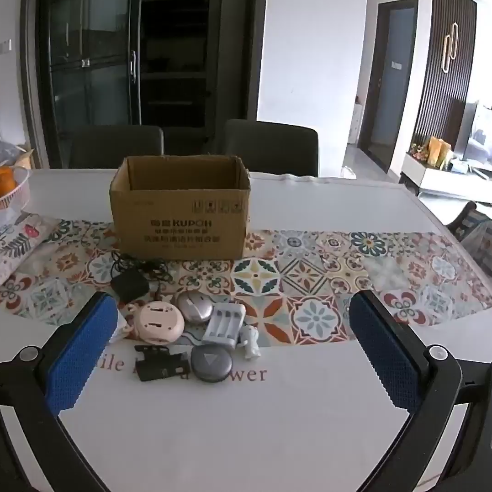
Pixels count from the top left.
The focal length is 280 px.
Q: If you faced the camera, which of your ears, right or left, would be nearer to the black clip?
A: right
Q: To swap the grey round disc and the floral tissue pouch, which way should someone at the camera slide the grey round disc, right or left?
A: left
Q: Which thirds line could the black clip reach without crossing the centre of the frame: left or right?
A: left
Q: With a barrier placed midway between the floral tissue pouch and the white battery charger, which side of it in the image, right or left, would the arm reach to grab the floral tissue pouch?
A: left
